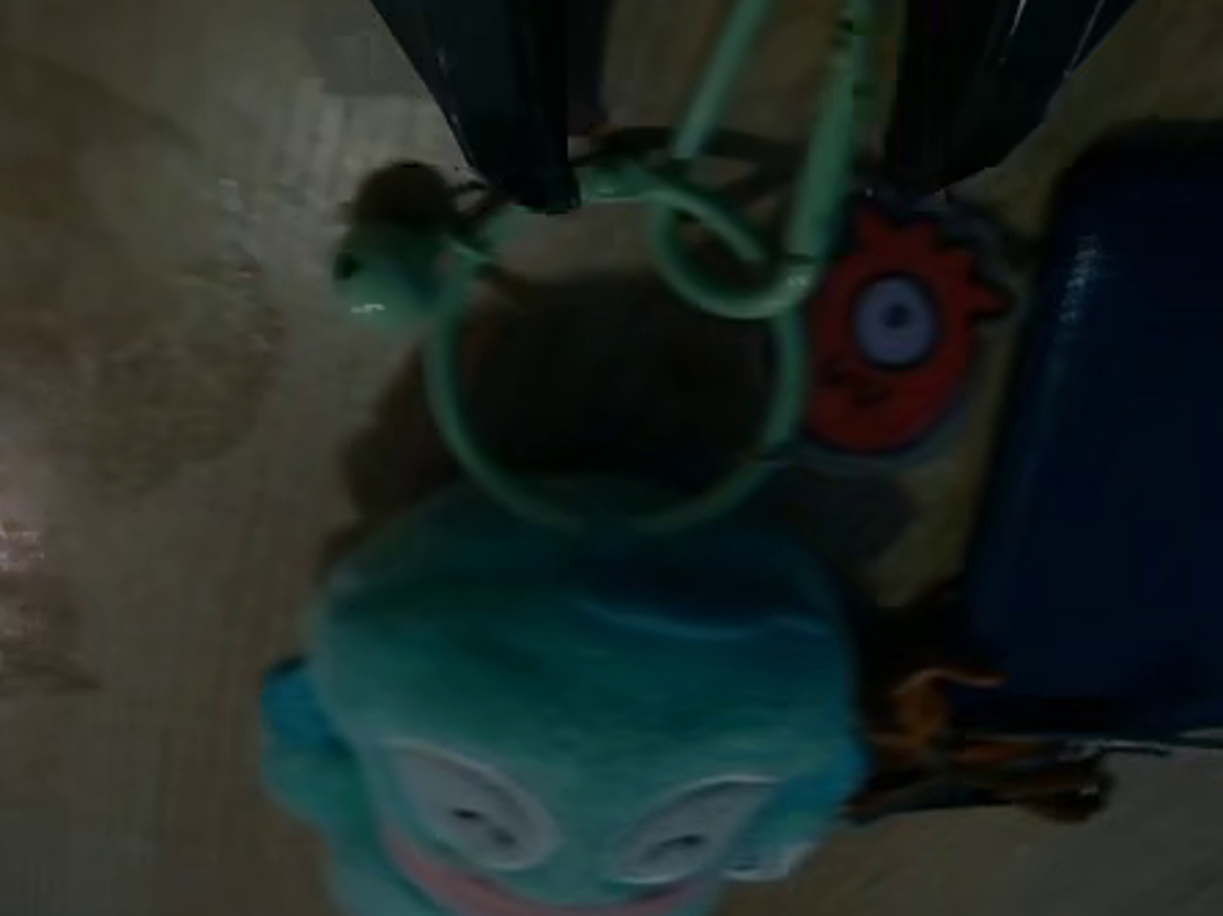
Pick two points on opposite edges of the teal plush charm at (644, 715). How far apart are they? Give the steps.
Actual span ≈ 7.7 cm
Edges: (264, 715), (856, 715)
Span in the image = 856 - 264 = 592 px
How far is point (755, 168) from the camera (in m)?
0.115
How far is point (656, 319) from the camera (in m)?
0.128
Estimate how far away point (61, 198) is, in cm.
11.5
